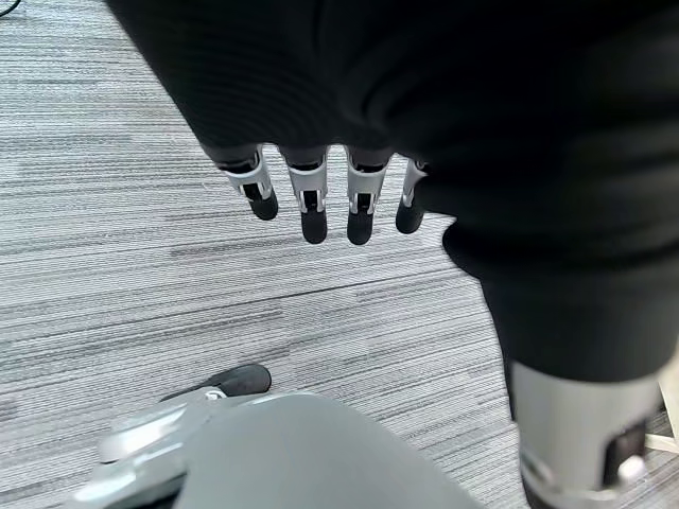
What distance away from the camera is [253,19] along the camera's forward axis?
61 millimetres

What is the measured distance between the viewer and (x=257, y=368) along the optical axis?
53.7 cm

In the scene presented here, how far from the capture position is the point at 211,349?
53.5cm

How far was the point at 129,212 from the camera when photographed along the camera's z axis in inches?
22.01

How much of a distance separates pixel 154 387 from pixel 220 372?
3.73 inches

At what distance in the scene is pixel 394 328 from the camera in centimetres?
63.6

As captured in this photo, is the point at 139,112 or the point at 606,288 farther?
the point at 139,112

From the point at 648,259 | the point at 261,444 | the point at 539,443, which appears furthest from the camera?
the point at 261,444

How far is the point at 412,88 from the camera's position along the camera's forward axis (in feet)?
0.198

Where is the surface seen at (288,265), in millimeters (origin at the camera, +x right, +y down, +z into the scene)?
(-109, -16, 609)

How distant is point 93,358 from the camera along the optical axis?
1.622ft

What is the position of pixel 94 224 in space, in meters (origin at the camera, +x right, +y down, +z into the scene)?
(-0.411, -0.081, 0.542)

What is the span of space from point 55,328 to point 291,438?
1.692ft

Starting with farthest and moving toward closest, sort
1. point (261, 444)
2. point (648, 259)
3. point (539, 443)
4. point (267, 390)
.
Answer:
point (267, 390) > point (261, 444) > point (539, 443) > point (648, 259)

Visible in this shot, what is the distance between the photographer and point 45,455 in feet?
1.485

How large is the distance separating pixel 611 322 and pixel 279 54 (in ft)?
0.275

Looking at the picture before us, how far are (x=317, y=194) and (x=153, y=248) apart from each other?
49.3 centimetres

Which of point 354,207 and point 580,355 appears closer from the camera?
point 580,355

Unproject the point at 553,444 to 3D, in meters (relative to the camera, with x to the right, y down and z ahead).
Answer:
(0.052, 0.043, 0.084)

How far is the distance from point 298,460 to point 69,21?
87.7cm

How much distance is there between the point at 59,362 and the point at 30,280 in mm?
134

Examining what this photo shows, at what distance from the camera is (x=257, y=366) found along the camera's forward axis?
539mm

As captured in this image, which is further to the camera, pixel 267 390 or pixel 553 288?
pixel 267 390
